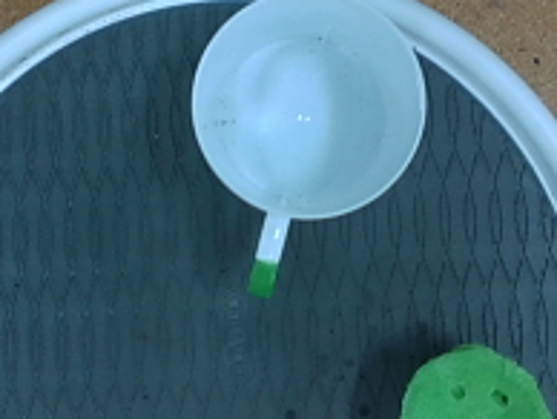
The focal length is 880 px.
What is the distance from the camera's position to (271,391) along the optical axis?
351 mm

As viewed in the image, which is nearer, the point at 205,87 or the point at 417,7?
the point at 205,87

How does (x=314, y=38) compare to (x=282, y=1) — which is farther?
(x=314, y=38)

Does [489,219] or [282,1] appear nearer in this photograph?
[282,1]

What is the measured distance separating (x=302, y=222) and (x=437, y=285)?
2.32 inches

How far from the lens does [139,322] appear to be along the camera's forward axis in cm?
35.1

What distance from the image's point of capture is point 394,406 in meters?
0.351

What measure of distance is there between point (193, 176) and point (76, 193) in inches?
1.88

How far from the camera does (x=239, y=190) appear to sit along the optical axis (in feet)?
0.895

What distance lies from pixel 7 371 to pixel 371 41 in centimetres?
19.1

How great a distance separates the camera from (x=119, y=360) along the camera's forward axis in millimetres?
350

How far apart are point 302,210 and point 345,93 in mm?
76

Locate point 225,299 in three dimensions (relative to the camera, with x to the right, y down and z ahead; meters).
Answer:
(-0.021, 0.036, 0.351)

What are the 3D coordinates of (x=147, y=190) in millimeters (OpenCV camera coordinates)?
(-53, -7, 352)

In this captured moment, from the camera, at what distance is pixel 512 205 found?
1.152 ft

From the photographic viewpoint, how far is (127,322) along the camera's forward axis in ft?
1.150

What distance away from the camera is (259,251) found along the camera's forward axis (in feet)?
0.912

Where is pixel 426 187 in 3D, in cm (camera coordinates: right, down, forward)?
(5.9, -0.9, 35.1)

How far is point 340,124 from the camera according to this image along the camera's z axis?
0.336 m

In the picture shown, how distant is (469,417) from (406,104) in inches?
4.44

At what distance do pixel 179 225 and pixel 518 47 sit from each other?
27.7 cm
